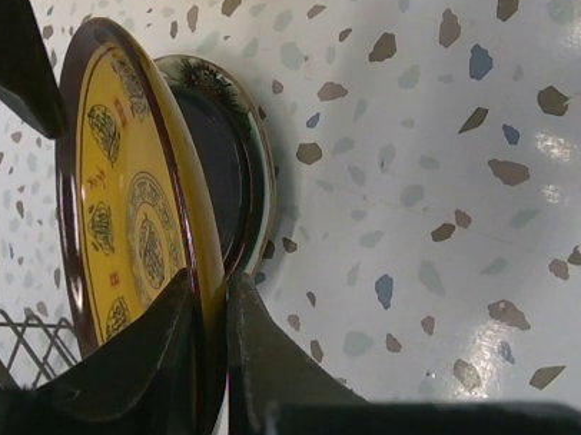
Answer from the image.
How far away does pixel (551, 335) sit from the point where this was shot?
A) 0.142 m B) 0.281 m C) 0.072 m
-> B
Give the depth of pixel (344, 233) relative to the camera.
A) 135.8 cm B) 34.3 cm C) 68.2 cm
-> B
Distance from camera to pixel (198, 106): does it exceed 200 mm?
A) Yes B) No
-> A
